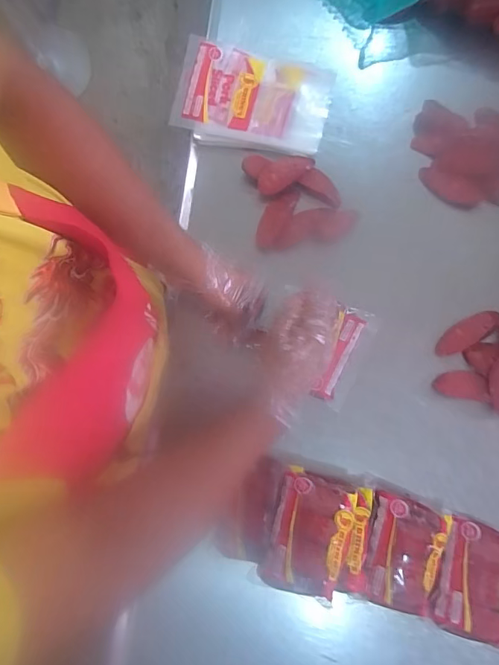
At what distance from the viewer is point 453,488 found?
595 millimetres

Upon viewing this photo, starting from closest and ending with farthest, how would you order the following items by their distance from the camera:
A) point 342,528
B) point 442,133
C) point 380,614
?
1. point 342,528
2. point 380,614
3. point 442,133

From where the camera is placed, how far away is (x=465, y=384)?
24.26 inches

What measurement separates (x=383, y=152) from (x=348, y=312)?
27.4 cm

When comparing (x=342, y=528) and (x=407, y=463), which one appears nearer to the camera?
(x=342, y=528)

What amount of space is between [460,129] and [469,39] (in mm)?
171

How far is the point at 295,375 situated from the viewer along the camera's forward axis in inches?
21.06

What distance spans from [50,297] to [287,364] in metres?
0.298

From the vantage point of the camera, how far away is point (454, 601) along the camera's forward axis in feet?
1.736

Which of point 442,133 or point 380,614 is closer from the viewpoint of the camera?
point 380,614

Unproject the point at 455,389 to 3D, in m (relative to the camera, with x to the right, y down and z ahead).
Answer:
(0.294, 0.081, 0.618)

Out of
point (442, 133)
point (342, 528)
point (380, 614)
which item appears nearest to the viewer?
point (342, 528)

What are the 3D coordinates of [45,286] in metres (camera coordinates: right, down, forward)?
(-0.150, -0.034, 0.319)

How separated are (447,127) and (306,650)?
2.567 ft

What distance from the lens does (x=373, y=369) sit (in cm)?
62.7

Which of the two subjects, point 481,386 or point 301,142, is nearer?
point 481,386

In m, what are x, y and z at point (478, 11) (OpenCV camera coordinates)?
(0.364, -0.511, 0.690)

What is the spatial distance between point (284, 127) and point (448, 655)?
0.779 metres

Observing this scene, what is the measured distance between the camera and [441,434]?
0.613 meters

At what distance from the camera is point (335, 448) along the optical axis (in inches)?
23.65

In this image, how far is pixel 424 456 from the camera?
606 millimetres

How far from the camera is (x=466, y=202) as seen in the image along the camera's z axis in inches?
26.24

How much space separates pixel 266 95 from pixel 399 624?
0.792m
